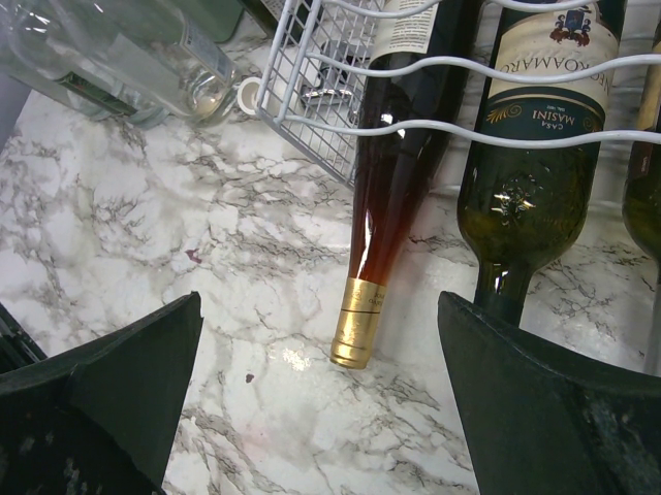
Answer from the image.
The range from the camera to the dark green bottle seen at <641, 205> is 21.8cm.
From the fingertips, the distance to the amber wine bottle seen at <398, 162> comes to 15.8cm.
Along the gripper's pointing direction, the gold cap seen at <364, 296> lies ahead of the fingertips by 7.7cm.
To line up with the gold cap seen at <364, 296>, the gripper must shift right.
Measured against the claw, the dark green bottle seen at <641, 205> lies right.
